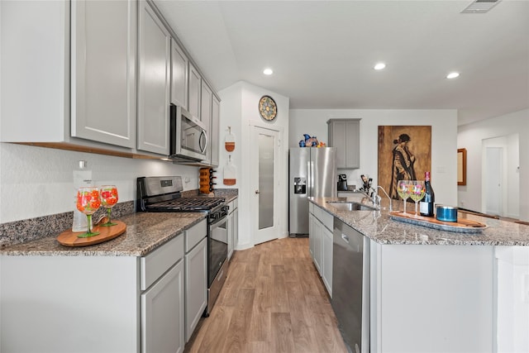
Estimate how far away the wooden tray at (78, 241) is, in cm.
100.0
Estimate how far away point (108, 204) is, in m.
1.172
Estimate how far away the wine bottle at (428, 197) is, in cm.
145.4
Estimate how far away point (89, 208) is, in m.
0.993
